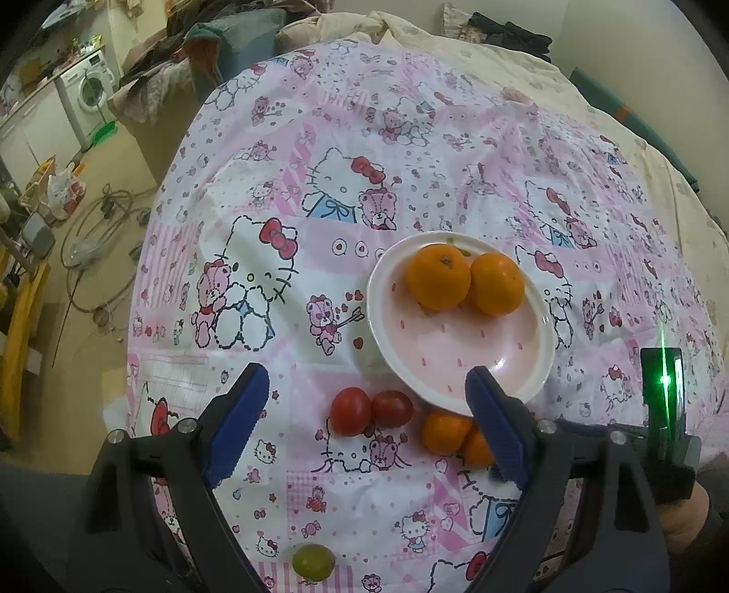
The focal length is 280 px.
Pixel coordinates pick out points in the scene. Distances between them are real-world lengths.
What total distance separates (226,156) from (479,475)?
17.85 inches

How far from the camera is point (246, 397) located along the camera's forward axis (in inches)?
3.49

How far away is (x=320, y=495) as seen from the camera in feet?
0.555

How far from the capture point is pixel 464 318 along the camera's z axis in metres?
0.270

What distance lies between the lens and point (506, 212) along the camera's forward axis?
13.57 inches

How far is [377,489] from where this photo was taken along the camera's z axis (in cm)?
18.1

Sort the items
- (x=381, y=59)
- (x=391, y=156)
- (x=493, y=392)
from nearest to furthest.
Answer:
(x=493, y=392) < (x=391, y=156) < (x=381, y=59)

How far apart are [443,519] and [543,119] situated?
86.4 cm

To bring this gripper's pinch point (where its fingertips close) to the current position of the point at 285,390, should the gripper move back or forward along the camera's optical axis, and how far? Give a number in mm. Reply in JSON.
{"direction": "forward", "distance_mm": 72}

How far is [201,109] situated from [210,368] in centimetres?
33.4

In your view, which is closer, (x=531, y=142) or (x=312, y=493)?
(x=312, y=493)

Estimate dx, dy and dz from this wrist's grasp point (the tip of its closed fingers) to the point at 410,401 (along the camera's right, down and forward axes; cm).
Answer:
(3.5, 5.0, 7.6)

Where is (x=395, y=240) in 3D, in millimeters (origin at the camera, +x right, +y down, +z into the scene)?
(31, -56, 296)

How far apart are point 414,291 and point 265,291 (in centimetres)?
13.4

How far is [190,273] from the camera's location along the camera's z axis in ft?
0.795

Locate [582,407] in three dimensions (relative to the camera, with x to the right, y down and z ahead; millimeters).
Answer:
(235, 125, 220)

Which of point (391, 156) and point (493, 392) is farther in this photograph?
point (391, 156)

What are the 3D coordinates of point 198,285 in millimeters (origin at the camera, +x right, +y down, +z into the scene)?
(-157, -7, 230)

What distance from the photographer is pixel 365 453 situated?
198 millimetres

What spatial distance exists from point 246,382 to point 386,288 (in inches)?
7.16

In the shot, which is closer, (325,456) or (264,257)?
(325,456)

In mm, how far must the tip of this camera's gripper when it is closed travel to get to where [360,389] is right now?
85

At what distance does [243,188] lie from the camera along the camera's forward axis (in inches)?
11.13

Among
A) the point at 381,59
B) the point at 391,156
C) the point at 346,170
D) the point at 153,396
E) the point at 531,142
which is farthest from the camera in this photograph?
the point at 381,59

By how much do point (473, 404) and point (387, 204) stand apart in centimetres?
26.1

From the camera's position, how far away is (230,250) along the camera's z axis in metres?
0.249

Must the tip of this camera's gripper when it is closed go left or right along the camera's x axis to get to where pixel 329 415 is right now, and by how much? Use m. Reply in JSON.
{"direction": "left", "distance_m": 0.029}
